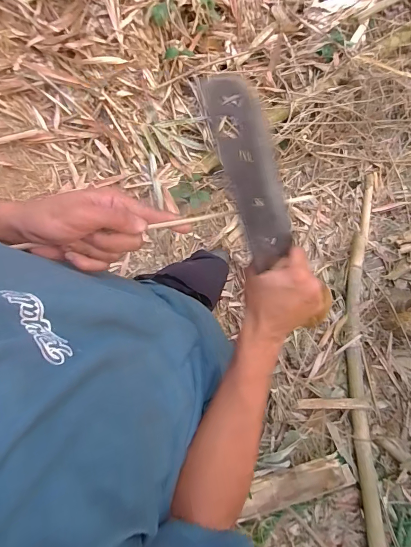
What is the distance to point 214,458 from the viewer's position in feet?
1.205

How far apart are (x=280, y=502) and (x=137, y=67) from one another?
1.645m

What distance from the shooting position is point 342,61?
137.1 centimetres

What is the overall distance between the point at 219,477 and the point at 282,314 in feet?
0.565

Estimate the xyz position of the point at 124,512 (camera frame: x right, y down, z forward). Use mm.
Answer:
(-41, 133, 221)

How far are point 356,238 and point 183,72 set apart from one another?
40.02 inches

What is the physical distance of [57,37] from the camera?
1171 mm

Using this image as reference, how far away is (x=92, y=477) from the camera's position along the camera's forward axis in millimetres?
217

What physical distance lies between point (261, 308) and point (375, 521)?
130.1cm

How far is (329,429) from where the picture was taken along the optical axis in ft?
4.131

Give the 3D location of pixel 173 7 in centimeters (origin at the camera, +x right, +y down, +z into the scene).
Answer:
(-10.9, -101.8, 118.9)

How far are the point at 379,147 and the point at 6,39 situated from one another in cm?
157.8

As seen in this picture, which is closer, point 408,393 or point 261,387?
point 261,387

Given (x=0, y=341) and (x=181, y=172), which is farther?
(x=181, y=172)

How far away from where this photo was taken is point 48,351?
24.3 centimetres

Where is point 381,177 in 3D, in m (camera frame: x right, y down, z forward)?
(0.901, -0.493, 1.510)

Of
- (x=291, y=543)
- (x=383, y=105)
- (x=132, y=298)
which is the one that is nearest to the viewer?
(x=132, y=298)

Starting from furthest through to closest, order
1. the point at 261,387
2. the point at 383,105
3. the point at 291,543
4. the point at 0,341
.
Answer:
1. the point at 383,105
2. the point at 291,543
3. the point at 261,387
4. the point at 0,341

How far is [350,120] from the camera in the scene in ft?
4.774

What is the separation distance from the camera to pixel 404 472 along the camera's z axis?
122.8 cm

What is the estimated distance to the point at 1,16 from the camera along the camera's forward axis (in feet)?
3.702

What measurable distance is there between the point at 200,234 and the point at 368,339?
0.856 m
